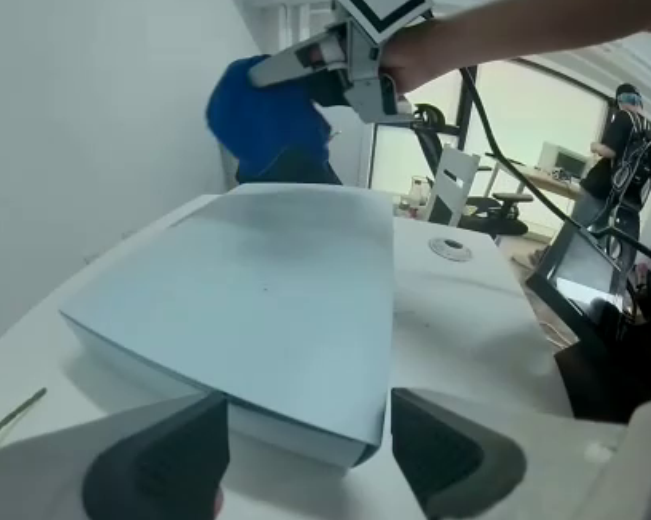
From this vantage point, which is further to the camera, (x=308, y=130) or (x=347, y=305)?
(x=308, y=130)

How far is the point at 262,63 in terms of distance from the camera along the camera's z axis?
20.4cm

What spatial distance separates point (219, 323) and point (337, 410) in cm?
6.9

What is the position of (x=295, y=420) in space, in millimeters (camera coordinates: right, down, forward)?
(-11, 66, 87)

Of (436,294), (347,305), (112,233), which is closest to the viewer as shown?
(347,305)

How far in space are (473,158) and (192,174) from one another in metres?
1.67

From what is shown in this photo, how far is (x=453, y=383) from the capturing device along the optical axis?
0.530 feet

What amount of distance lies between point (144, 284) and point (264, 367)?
9.2 centimetres

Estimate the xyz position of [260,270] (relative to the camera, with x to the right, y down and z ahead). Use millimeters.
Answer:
(-38, 6, 138)

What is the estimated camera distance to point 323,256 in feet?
0.49

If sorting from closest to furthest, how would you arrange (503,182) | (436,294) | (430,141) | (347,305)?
(347,305) → (436,294) → (430,141) → (503,182)

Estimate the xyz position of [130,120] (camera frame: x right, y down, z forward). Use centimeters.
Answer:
(-102.2, -76.6, 95.0)

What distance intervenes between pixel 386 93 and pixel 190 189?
1710mm

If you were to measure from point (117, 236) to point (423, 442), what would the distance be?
154.2cm

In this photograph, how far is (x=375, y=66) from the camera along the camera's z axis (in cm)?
18.3

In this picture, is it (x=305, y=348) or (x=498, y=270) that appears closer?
(x=305, y=348)

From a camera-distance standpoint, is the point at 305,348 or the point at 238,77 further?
the point at 238,77

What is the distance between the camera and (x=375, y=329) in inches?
4.60

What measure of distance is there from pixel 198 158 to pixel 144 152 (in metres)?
0.47

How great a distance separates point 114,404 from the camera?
0.12 meters

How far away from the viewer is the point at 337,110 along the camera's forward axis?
216.4 cm

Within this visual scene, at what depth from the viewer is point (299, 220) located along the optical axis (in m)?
0.19

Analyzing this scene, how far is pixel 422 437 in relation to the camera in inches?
2.51
